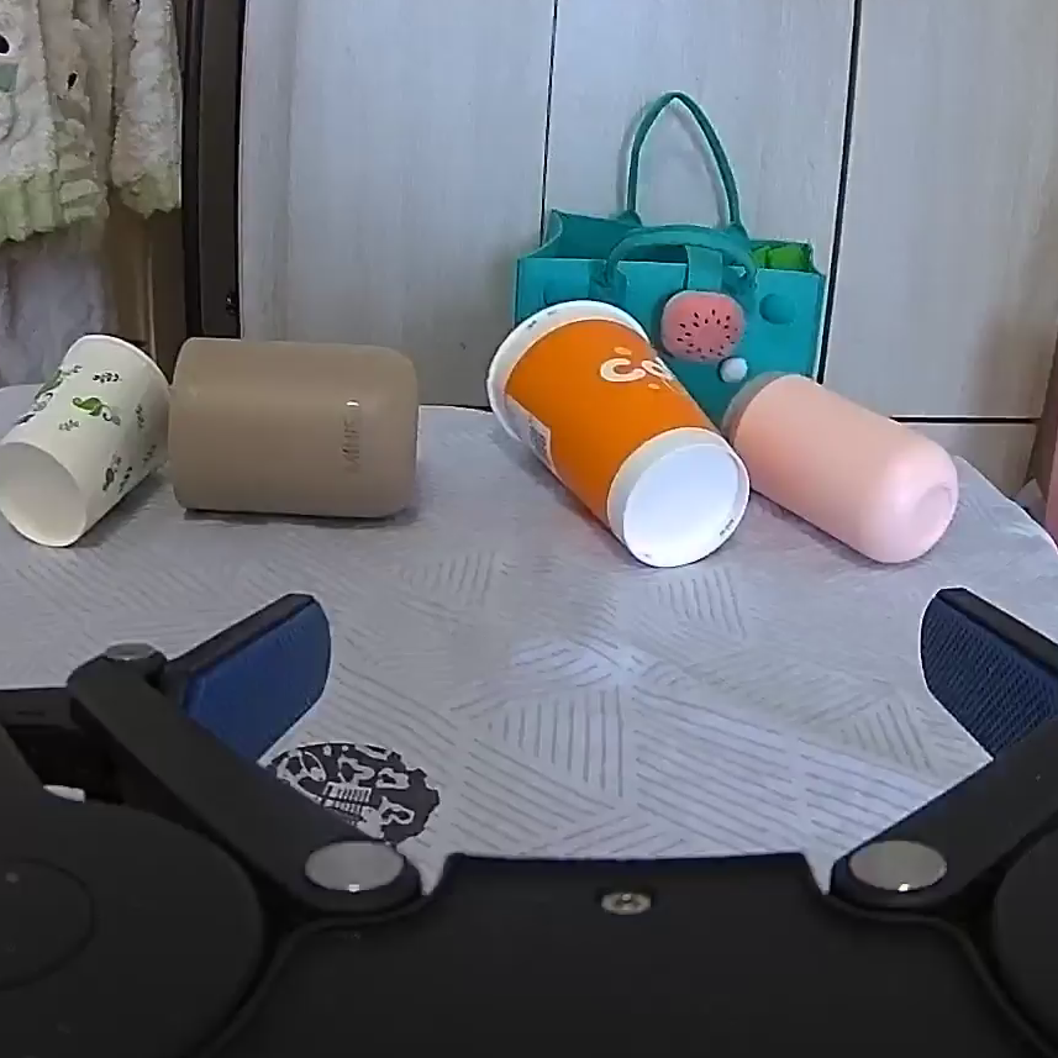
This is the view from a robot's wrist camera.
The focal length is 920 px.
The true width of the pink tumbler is 57 mm.
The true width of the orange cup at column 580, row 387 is 69 mm.
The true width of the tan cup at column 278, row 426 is 72 mm.
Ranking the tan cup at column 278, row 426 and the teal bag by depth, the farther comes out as the teal bag.
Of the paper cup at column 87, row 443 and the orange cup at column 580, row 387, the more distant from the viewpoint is the orange cup.
